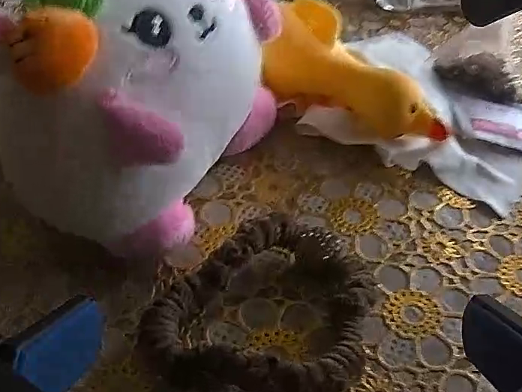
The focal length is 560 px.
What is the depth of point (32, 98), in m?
0.143
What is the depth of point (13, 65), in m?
0.135
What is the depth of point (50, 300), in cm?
17.3
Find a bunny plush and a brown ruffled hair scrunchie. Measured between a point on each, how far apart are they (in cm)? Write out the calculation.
Bunny plush: at (124, 73), depth ≈ 14.8 cm
Brown ruffled hair scrunchie: at (207, 369), depth ≈ 15.3 cm
Gap across the image ≈ 8.6 cm
Depth gap = 15.3 − 14.8 = 0.5 cm
Distance = √(gap across the image² + depth gap²) = √(8.6² + 0.5²) = 8.6 cm
